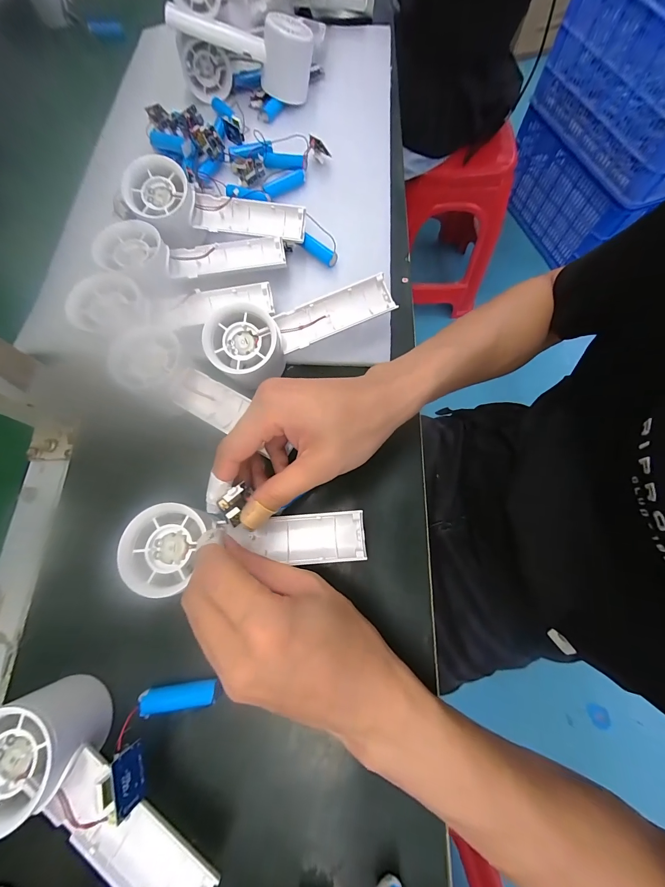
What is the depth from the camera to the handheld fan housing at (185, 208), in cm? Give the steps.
Opposite edges: (122, 177), (301, 242)
Actual size across the line of sight ≈ 18.3 cm
Size in pixels = sqrt((301 - 122)^2 + (242 - 177)^2) = 190 px
Focal length ≈ 330 px
Distance from the camera = focal length * actual size / size in pixels = 330 * 18.3 / 190 = 31.8 cm
